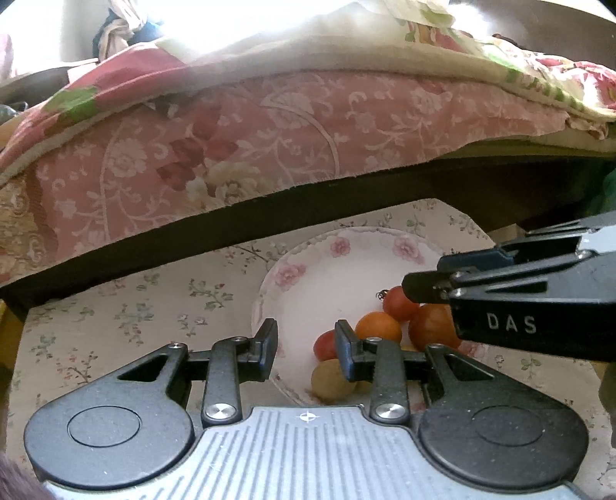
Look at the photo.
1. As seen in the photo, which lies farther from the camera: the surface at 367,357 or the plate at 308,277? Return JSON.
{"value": "plate at 308,277"}
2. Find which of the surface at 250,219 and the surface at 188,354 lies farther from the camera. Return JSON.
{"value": "surface at 250,219"}
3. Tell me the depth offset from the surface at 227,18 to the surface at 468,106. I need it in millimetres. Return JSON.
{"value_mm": 72}
